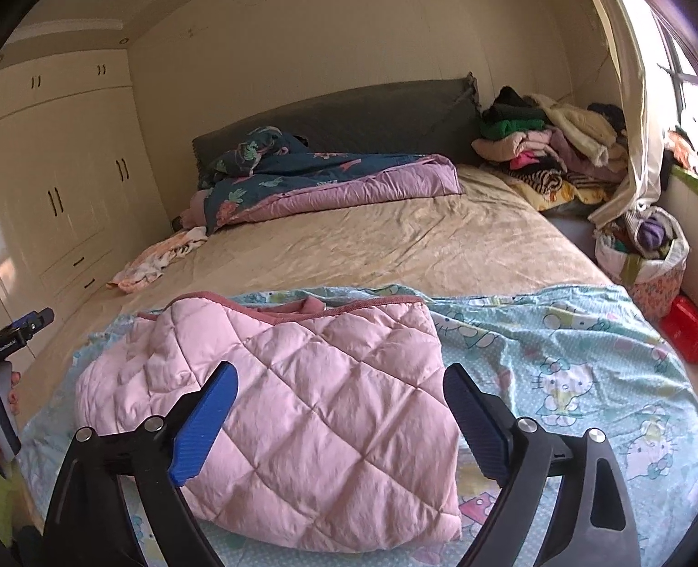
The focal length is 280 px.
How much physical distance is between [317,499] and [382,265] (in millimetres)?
534

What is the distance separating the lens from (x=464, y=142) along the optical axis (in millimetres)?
1529

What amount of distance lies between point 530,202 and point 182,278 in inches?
59.77

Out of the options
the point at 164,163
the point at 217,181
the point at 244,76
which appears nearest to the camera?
the point at 217,181

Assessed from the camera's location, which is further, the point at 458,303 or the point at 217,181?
the point at 217,181

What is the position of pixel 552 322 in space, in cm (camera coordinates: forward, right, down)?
(35.1, 32.0, 5.9)

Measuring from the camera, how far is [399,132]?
158.4 centimetres

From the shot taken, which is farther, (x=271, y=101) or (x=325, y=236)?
(x=271, y=101)

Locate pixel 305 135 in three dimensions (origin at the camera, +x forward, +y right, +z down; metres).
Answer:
(1.698, -0.286, -1.009)

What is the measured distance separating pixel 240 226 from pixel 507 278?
117.6cm

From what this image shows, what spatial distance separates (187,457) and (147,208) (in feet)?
9.744

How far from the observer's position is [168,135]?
196.8 centimetres

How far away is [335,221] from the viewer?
99.3 cm

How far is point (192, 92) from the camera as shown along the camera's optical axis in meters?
1.741

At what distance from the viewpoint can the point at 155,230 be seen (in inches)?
89.60

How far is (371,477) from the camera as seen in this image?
16.0 centimetres

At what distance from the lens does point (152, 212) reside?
2235mm

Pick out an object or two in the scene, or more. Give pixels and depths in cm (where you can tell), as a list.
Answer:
- filled bag (643, 252)
- pink quilted jacket (296, 402)
- light blue cartoon-print sheet (570, 356): 29.6 cm
